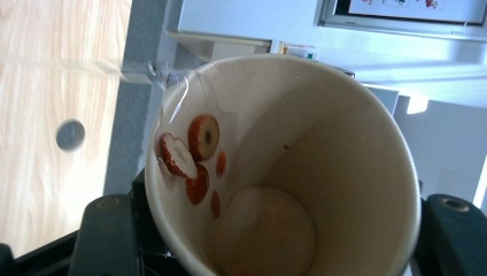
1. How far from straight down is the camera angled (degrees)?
about 77 degrees
